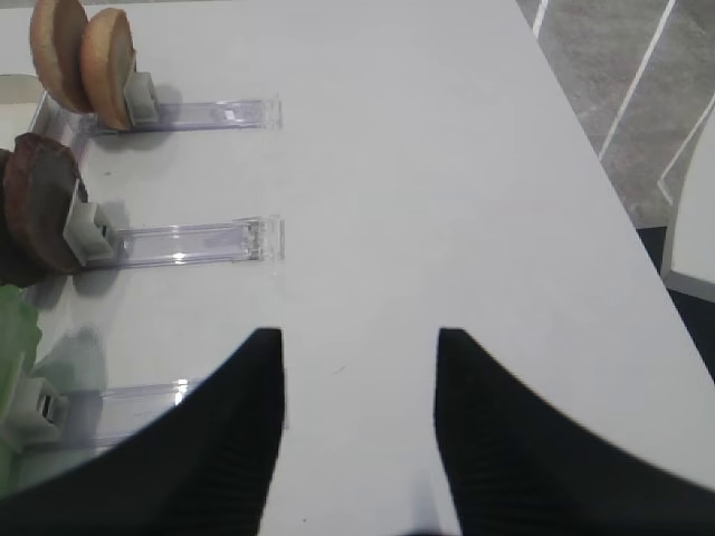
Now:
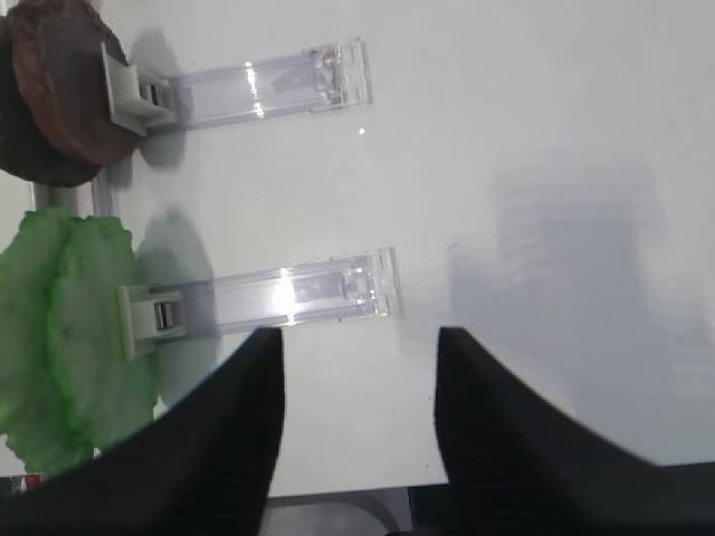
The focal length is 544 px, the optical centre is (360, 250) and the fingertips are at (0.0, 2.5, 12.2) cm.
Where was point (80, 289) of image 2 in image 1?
out of view
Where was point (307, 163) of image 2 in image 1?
[221, 298]
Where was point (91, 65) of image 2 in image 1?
[62, 196]
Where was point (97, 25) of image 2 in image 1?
[76, 175]
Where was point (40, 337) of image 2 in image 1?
out of view
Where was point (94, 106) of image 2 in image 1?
[54, 222]
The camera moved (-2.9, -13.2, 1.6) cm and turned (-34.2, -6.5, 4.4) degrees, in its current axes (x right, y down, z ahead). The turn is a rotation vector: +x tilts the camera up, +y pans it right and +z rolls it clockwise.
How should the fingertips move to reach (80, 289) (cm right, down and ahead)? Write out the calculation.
In image 1: out of view, so can't triangulate
Depth by eye: about 24.9 cm
Right of the camera = (x - centre x) * depth / focal length = (80 - 360) * 24.9 / 544 = -12.8 cm
Down from the camera = (y - centre y) * depth / focal length = (289 - 250) * 24.9 / 544 = 1.8 cm
From the fingertips = (right, down, depth) - fingertips = (-12.8, 1.8, 24.9) - (0.0, 2.5, 12.2) = (-12.8, -0.7, 12.7) cm
Between the fingers? no
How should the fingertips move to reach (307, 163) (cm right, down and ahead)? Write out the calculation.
In image 1: (221, 298)
Lens distortion: small
Corrected for the turn = (221, 298) rotated by (34.2, 6.5, -4.4) degrees = (264, -40)
Parallax in y = -40 - 163 = -203 px
Pixels from centre = -40 - 250 = -290 px
Depth = (focal length * move down - pixels from centre * move ahead) / parallax = (544 * (-13.2) - (-290) * 1.6) / (-203) = (-7180.8 - (-464)) / (-203) = -6716.8 / (-203) = 33.1 cm
Right of the camera = (x - centre x) * depth / focal length = (307 - 360) * 33.1 / 544 = -3.2 cm
Down from the camera = (y - centre y) * depth / focal length = (163 - 250) * 33.1 / 544 = -5.3 cm
From the fingertips = (right, down, depth) - fingertips = (-3.2, -5.3, 33.1) - (0.0, 2.5, 12.2) = (-3.2, -7.8, 20.9) cm
Between the fingers? no
